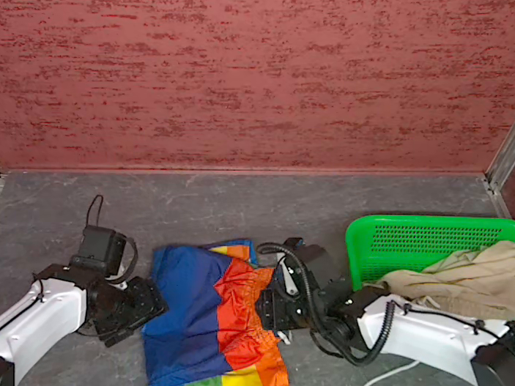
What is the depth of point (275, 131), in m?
1.177
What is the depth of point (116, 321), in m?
0.798
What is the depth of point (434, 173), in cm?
126.9
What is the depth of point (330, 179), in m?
1.234
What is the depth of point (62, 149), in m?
1.221
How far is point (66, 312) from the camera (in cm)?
61.7
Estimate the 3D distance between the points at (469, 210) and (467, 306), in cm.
36.8
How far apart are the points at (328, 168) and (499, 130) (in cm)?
38.2
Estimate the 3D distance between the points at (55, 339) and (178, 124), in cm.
66.6
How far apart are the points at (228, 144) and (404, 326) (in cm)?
69.4
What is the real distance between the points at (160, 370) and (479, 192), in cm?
83.8
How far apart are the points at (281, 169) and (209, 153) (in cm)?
18.0
